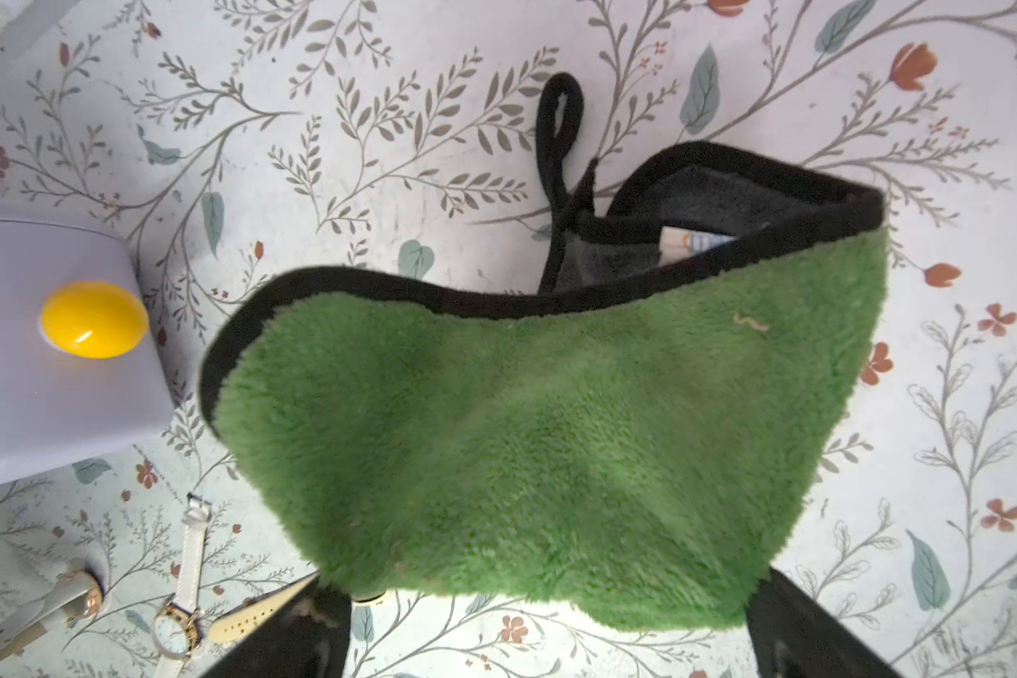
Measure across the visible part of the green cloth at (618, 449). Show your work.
Physical size ≈ 12.1 cm
Edges: (260, 491), (834, 424)
Size in the image = √((834 − 260)² + (491 − 424)²) = 578 px
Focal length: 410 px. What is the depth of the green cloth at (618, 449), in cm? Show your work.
Depth = focal length × physical size ÷ size in the image = 410 × 12.1 ÷ 578 = 8.6 cm
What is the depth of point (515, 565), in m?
0.086
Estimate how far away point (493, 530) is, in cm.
8.7
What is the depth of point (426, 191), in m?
0.198
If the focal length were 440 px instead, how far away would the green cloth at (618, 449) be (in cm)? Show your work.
Depth = focal length × physical size ÷ size in the image = 440 × 12.1 ÷ 578 = 9.2 cm
